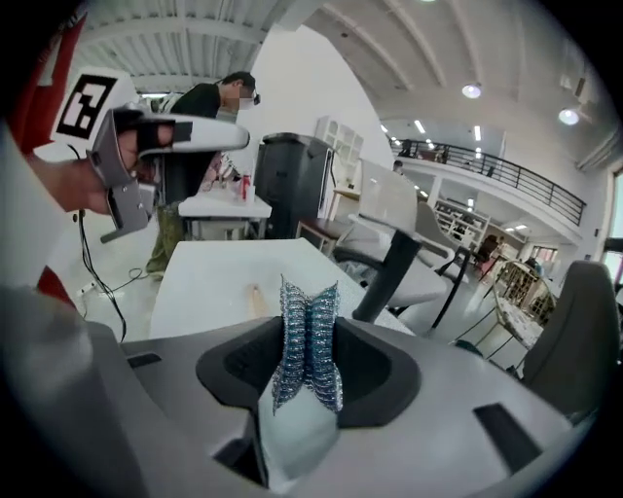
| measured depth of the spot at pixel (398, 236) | 19cm |
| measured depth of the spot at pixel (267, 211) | 79cm |
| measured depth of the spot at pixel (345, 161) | 251cm |
